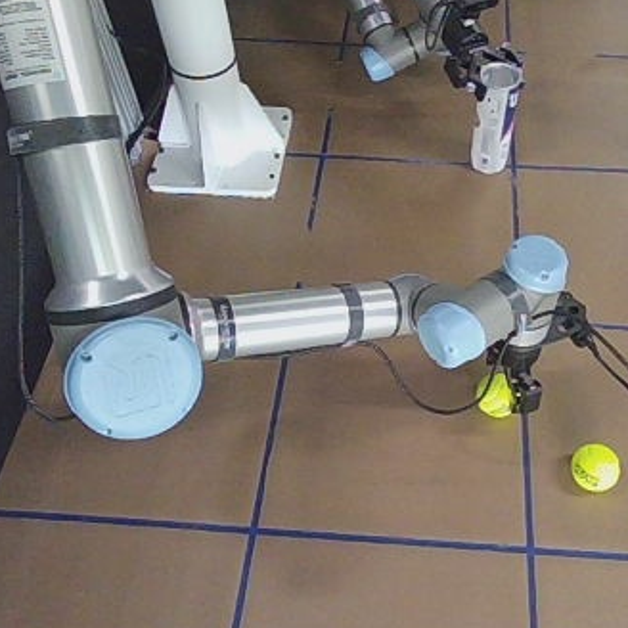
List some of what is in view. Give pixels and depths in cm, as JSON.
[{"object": "yellow tennis ball", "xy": [596, 466], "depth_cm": 101.9}]
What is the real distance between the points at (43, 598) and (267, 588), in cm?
30.7
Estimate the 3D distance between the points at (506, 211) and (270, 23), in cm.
84.2
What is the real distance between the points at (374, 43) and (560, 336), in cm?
84.7
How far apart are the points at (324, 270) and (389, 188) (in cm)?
25.0
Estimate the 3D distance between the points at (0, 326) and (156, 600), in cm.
56.2
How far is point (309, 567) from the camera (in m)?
0.996
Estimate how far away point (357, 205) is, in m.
1.402
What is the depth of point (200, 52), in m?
1.228
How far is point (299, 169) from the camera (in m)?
1.461
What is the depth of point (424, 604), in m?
0.967
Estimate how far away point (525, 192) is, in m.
1.427
